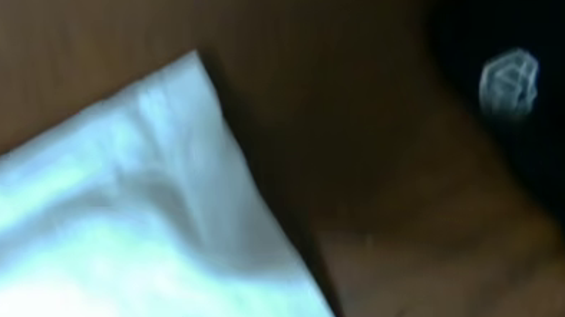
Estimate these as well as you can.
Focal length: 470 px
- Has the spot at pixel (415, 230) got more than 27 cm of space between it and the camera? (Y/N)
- N.
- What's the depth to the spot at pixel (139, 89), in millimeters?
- I'd estimate 160 mm.
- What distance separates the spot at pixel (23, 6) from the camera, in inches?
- The spot at pixel (23, 6) sits about 6.5 in away.
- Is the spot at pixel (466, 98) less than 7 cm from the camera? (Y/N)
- N.
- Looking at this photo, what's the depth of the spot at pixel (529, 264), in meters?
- Estimated at 0.143 m.
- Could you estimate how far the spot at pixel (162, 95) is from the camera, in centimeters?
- I'd estimate 15.9 cm.
